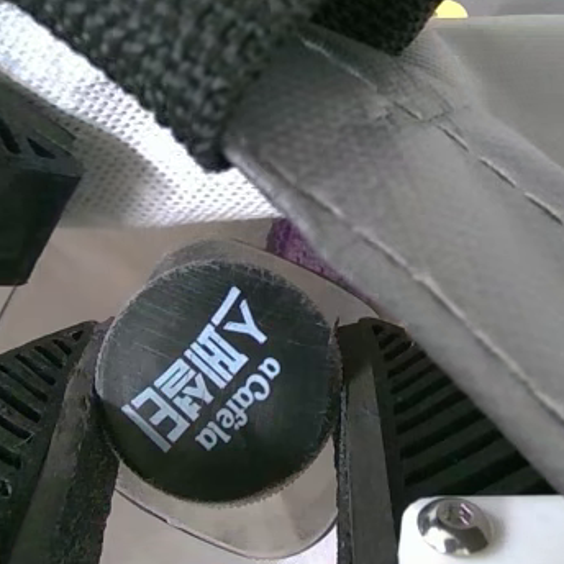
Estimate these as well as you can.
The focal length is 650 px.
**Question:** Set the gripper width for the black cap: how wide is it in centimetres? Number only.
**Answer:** 3.7

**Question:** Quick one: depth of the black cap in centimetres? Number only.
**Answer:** 9.6

